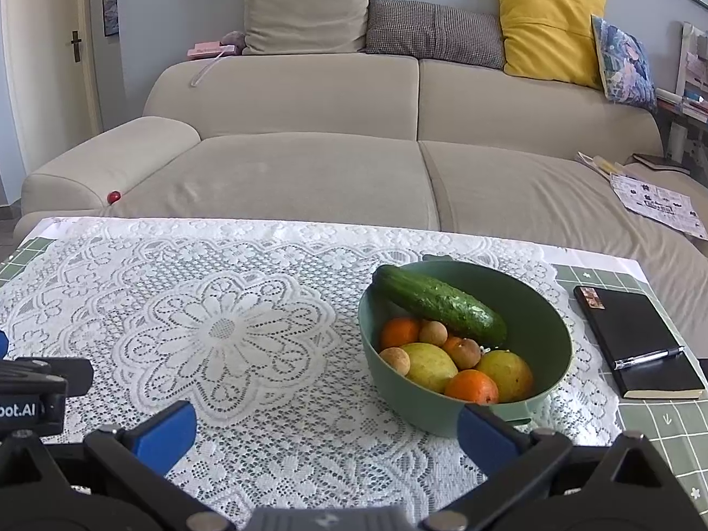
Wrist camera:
Would the black notebook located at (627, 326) be on the right or left hand side of a person facing the camera head-on? Return JSON.
Answer: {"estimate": "left"}
Suppose the frame were flipped horizontally; would the black notebook then be rightward of the cucumber? Return JSON.
Answer: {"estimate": "no"}
